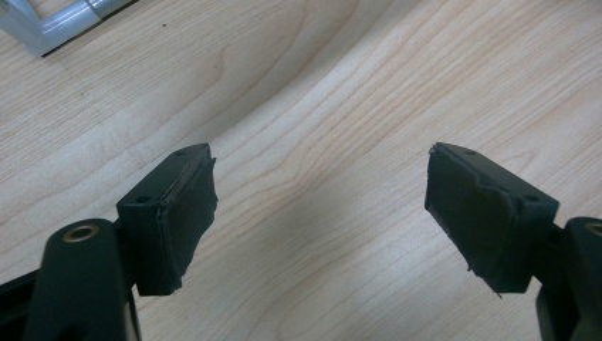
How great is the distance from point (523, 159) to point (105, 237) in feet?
0.584

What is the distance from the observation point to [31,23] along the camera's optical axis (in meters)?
0.139

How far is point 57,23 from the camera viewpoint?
0.145 m

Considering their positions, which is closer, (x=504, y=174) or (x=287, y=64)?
(x=504, y=174)

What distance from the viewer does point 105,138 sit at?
5.83 inches

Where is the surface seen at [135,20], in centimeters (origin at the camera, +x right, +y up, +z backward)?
(-8.5, 7.7, -15.7)

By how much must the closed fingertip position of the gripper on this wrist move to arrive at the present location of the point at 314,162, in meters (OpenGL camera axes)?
(0.002, -0.001, -0.042)

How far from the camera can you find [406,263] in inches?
5.66

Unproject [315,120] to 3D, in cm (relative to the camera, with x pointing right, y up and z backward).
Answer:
(0.7, 2.5, -15.3)

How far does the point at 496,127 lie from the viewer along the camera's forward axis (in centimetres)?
15.6

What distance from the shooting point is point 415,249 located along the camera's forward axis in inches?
5.71

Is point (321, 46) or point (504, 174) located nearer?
point (504, 174)

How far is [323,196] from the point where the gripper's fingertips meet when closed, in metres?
0.044

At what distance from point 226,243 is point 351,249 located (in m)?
0.058

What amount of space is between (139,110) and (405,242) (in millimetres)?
143

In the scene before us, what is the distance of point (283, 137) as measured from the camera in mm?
151

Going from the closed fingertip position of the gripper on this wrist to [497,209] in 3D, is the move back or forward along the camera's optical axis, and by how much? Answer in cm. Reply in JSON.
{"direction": "back", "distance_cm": 3.5}

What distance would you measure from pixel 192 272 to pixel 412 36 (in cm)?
16.1

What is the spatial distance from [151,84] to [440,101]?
0.480 feet

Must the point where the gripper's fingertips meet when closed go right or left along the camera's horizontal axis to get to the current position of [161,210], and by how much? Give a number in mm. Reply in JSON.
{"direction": "left", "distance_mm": 36}

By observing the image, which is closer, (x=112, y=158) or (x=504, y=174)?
(x=504, y=174)

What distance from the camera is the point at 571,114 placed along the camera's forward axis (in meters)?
0.158

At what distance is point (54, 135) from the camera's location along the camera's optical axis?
0.147m

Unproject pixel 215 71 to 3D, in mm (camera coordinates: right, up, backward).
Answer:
(-43, 50, -155)

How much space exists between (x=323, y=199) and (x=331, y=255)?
26 millimetres
